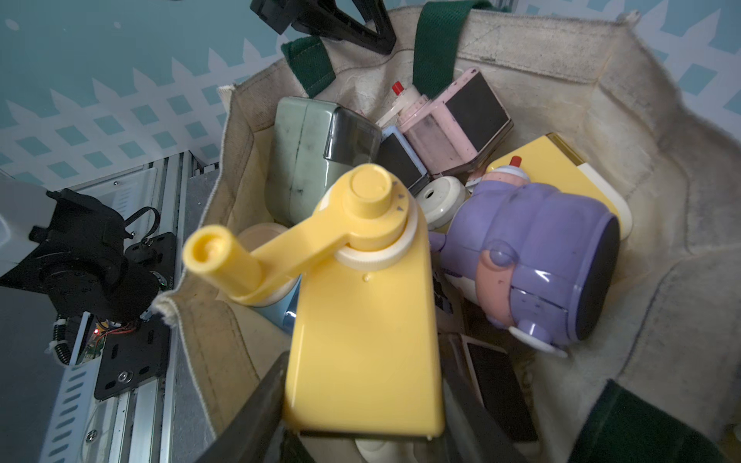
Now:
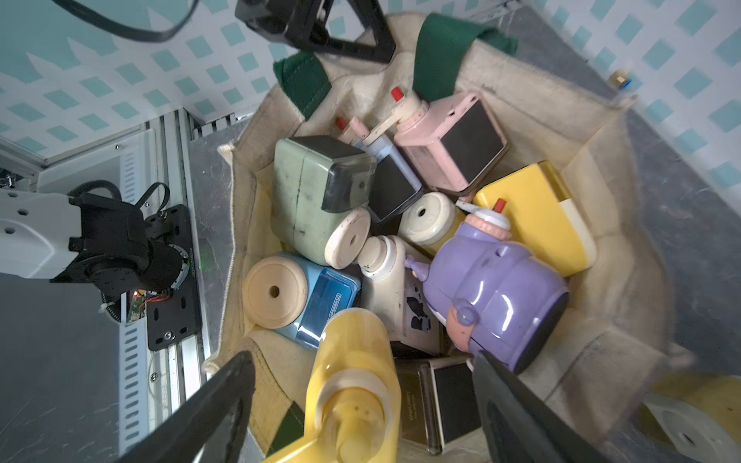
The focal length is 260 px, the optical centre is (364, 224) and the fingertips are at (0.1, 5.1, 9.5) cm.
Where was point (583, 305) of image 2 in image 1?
[634, 267]
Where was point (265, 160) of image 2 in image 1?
[265, 121]
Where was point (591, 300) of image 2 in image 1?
[644, 254]
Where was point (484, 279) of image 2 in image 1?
[515, 212]
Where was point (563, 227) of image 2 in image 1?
[586, 188]
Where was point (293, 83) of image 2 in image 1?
[299, 62]
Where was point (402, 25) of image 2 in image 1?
[401, 20]
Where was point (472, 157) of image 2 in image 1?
[478, 126]
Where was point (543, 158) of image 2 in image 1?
[550, 131]
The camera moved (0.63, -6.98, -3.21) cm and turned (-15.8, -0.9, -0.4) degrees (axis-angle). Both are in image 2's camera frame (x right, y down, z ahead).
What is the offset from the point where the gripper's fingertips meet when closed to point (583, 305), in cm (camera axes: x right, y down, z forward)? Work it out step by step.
Match in image 1: (634, 267)
Lens distortion: small
With the camera's turn undone = (634, 267) rotated by (15.8, 0.9, 0.4) degrees = (640, 197)
Parallax in y = 197 - 305 = -108 px
Pixels from centre = 197 - 224 = -27 px
Depth = (focal length * move down - pixels from centre * move ahead) / parallax = (260 * (-6.98) - (-27) * (-3.21)) / (-108) = (-1814.8 - 86.67) / (-108) = -1901.47 / (-108) = 17.6 cm
Right of the camera ~ 14.9 cm
Down from the camera ~ 5.1 cm
From the fingertips = (right, down, depth) - fingertips = (14.9, 5.1, 17.6) - (0.1, 5.1, 9.5) = (14.8, 0.0, 8.1) cm
Is that point where the fingertips would close? no
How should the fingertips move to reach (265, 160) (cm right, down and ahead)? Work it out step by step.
Match in image 1: (265, 121)
Lens distortion: small
With the camera's turn undone = (265, 121) rotated by (15.8, 0.9, 0.4) degrees = (254, 25)
Parallax in y = 25 - 160 = -135 px
Pixels from centre = 25 - 224 = -199 px
Depth = (focal length * move down - pixels from centre * move ahead) / parallax = (260 * (-6.98) - (-199) * (-3.21)) / (-135) = (-1814.8 - 638.79) / (-135) = -2453.59 / (-135) = 18.2 cm
Right of the camera ~ -6.9 cm
Down from the camera ~ -4.2 cm
From the fingertips = (right, down, depth) - fingertips = (-6.9, -4.2, 18.2) - (0.1, 5.1, 9.5) = (-7.0, -9.3, 8.7) cm
Is that point where the fingertips would close? no
